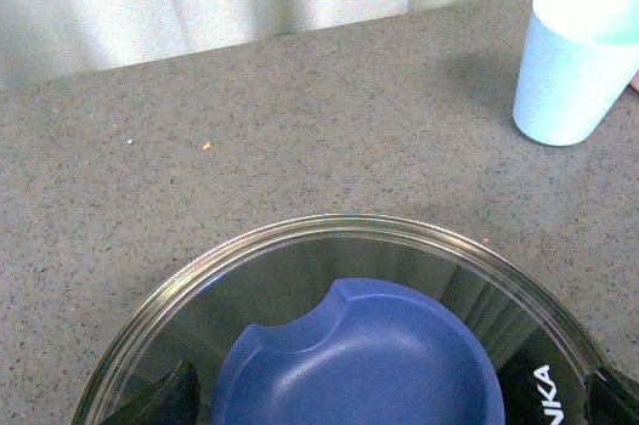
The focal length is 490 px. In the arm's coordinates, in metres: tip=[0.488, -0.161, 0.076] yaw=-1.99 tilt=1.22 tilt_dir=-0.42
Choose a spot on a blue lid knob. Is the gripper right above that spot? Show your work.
Blue lid knob: pixel (357, 419)
Spot straight below the gripper: (385, 387)
Offset right in the image ≈ -0.007 m
Offset up in the image ≈ -0.006 m
Image right, in the arm's axes = (cos(yaw), sin(yaw)) = (cos(-1.99), sin(-1.99)) = (-0.407, -0.913)
Image up, in the arm's axes = (-sin(yaw), cos(yaw)) = (0.913, -0.407)
Move = offset right * image right + offset up * image up = -0.007 * (-0.407, -0.913) + (-0.006) * (0.913, -0.407) = (-0.003, 0.009) m
Goal = tip + move = (0.488, -0.161) + (-0.003, 0.009) = (0.485, -0.152) m
Length of the move = sqrt((-0.003)^2 + 0.009^2) = 0.009 m
Lined up (within 0.02 m)? 0.009 < 0.02, so yes
